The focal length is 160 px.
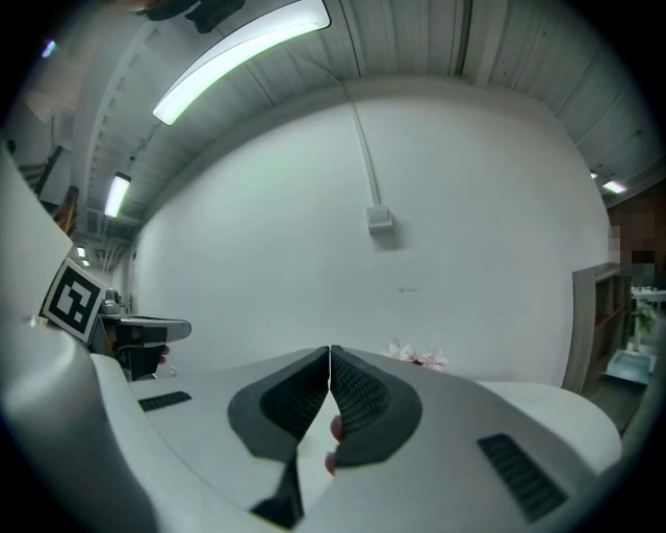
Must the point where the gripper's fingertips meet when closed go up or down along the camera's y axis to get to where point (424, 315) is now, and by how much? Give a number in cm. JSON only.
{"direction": "down", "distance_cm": 11.0}

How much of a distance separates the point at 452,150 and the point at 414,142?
0.582ft

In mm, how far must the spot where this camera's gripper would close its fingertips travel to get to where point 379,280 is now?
461

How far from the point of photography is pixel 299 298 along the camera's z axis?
0.608 m

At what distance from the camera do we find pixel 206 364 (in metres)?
0.723

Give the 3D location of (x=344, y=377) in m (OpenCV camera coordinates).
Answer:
(0.007, 0.069, 0.087)

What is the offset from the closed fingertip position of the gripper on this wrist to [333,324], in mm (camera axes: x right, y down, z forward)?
(7, 153, 450)

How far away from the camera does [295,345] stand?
1.920 feet

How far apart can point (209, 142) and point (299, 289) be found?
1818 mm

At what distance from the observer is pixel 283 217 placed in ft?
2.241

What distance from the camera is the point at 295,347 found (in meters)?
0.584

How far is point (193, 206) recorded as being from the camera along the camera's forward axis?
973 millimetres

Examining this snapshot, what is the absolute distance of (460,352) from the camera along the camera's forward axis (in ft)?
1.386

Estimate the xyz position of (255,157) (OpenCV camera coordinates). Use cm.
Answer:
(-49.7, -70.5, 82.3)

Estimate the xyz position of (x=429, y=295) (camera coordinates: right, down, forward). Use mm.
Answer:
(326, 92, 483)

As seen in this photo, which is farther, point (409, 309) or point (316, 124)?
point (316, 124)

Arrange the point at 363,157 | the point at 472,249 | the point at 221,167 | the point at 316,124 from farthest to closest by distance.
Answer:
the point at 221,167 > the point at 316,124 > the point at 363,157 > the point at 472,249

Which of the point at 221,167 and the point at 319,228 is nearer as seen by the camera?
the point at 319,228

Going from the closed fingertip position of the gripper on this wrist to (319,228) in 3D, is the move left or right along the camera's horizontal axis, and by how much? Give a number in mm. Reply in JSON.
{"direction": "left", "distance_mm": 47}

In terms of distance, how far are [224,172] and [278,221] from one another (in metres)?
0.759

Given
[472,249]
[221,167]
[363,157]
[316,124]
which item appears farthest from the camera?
[221,167]

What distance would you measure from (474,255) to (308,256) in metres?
0.626

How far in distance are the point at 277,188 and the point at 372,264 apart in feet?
1.963

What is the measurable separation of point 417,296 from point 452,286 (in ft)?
0.421

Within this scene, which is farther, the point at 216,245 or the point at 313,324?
the point at 216,245

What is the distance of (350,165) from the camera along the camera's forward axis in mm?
628

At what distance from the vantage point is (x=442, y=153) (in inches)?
20.52
